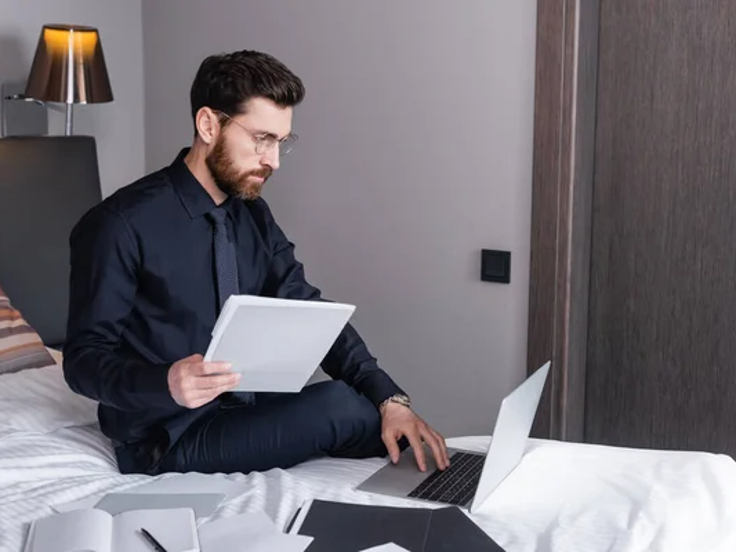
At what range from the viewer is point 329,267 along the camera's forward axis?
351cm

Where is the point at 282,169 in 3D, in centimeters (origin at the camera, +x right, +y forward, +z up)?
(-27, 356, 34)

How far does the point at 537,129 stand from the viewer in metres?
3.06

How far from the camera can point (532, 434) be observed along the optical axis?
3198mm

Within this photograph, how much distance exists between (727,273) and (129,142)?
1975 millimetres

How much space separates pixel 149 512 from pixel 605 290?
1.72 m

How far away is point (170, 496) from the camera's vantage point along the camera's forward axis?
198 cm

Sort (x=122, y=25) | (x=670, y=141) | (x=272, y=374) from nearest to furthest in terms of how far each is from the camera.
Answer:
(x=272, y=374) < (x=670, y=141) < (x=122, y=25)

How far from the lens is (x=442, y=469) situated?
7.04 feet

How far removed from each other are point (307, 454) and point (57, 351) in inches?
37.0

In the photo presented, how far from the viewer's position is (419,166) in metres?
3.28

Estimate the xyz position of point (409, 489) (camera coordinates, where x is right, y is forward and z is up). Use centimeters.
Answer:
(7, 203, -38)

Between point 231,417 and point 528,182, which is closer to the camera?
point 231,417

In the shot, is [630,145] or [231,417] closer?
[231,417]

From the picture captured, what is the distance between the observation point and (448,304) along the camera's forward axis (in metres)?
3.31

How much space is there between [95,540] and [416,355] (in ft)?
5.84

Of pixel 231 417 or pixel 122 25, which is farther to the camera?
pixel 122 25

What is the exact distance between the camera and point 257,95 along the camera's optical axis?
2293mm

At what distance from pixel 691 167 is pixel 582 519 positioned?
4.64 feet

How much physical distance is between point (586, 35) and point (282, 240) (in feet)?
3.44

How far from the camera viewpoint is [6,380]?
253 centimetres

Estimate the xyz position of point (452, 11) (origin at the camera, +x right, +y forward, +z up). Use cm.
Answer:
(23, 316, 74)

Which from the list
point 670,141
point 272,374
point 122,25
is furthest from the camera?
point 122,25
